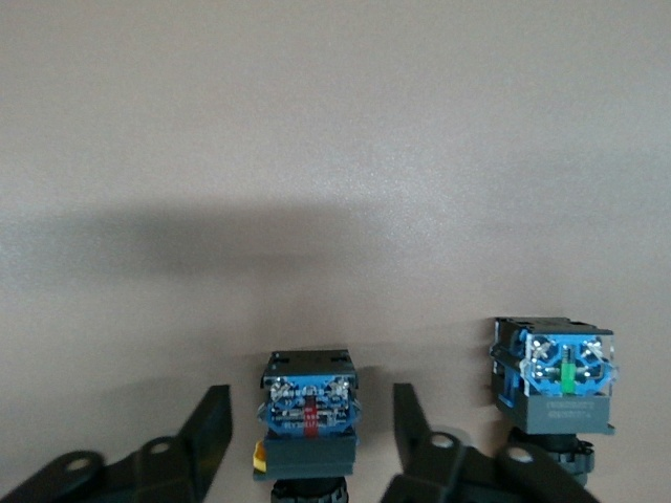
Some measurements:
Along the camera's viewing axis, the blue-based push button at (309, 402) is 5.7 inches out.
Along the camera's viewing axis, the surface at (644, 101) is 6.7 inches out.
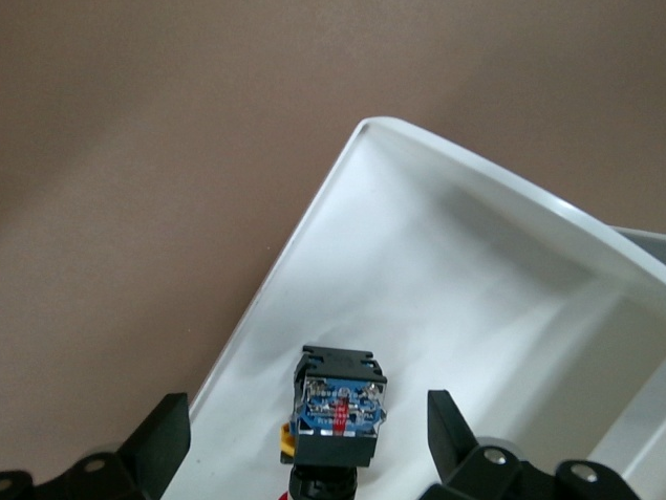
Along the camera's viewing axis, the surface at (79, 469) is 4.0 inches out.
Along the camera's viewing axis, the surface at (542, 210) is 5.1 inches out.
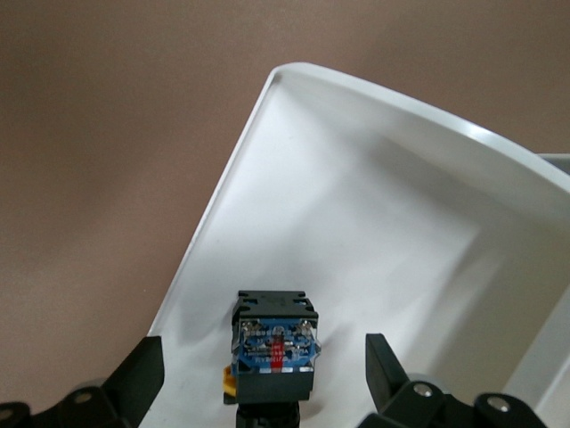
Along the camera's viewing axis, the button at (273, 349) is 5.5 inches out.
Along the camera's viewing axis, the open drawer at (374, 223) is 6.6 inches out.
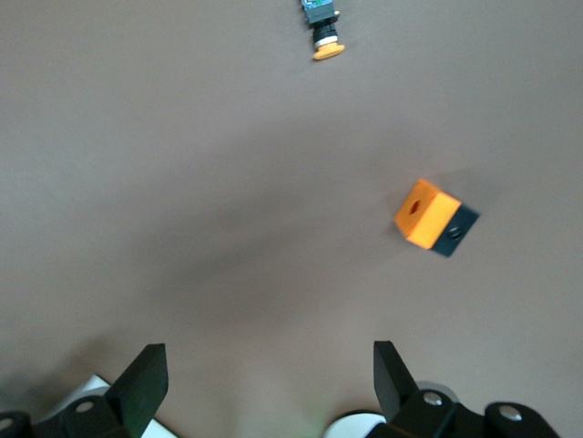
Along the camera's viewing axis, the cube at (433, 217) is 17.5 inches out.
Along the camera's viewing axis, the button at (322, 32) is 16.2 inches out.
